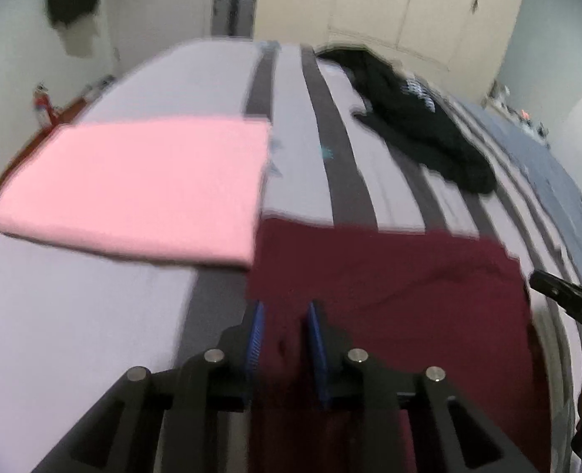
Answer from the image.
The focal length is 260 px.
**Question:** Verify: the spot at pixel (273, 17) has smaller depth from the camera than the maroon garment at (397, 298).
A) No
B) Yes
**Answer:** A

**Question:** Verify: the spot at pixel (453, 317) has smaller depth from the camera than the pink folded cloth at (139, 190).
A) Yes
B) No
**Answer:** A

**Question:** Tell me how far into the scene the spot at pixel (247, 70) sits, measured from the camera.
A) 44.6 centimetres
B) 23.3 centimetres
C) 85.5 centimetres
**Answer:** A

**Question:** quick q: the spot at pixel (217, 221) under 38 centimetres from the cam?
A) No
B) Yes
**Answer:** B

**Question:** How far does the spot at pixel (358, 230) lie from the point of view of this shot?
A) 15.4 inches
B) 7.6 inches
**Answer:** B

